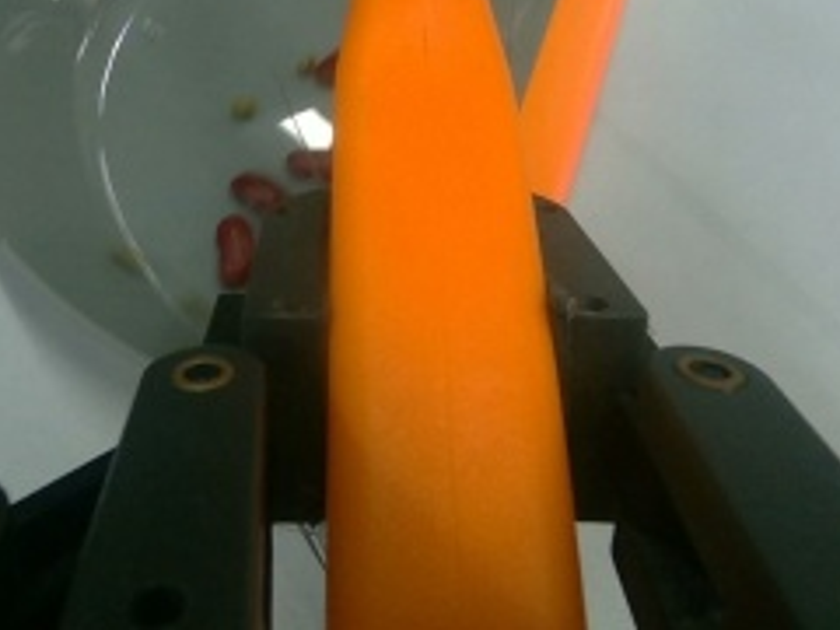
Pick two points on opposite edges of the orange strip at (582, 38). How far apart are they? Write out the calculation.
True size ≈ 1.7 cm
Opposite edges: (546, 28), (610, 47)
Apparent size = √((610 - 546)² + (47 - 28)²) = 67 px
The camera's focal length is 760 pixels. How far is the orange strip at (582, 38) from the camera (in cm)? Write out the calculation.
Depth = focal length · true size / apparent size = 760 · 1.7 / 67 = 19.3 cm
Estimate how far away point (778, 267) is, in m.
0.161
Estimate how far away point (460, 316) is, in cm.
7.6
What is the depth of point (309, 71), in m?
0.202
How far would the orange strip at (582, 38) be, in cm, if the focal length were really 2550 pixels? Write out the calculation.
Depth = focal length · true size / apparent size = 2550 · 1.7 / 67 = 64.7 cm
